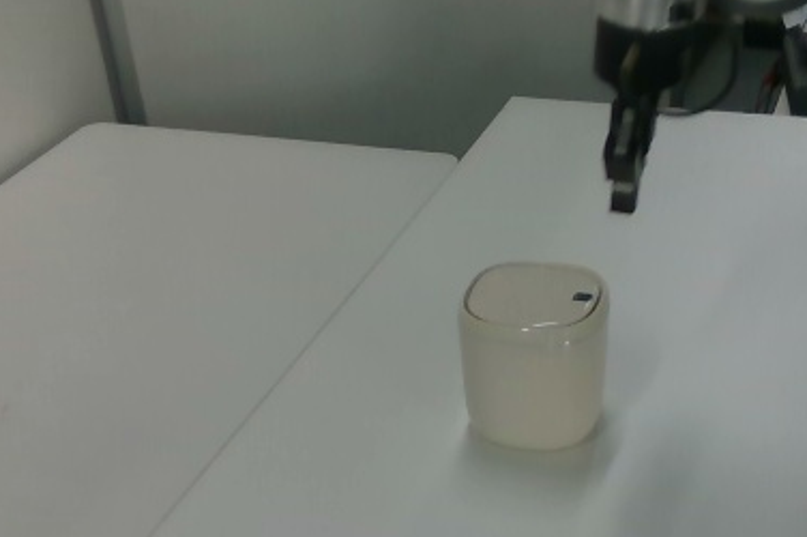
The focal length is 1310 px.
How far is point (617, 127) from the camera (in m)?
1.04
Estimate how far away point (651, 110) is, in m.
1.05
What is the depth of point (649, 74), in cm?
100.8
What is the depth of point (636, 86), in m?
1.02
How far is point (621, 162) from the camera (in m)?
1.04
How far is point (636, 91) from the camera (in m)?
1.02
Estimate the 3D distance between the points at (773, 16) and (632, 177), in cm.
22.0
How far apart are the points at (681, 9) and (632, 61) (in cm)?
5.5
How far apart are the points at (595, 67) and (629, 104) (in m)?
0.04
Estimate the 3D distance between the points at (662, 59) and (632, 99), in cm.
3.9
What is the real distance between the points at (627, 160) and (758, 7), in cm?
19.7
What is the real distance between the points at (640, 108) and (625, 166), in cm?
4.7
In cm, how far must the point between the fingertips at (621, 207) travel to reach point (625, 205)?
1.9
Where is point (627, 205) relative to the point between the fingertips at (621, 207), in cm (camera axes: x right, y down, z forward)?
0.3, 0.2, -1.9
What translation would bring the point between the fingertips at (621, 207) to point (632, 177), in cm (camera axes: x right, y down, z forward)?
-0.1, -1.2, -6.8
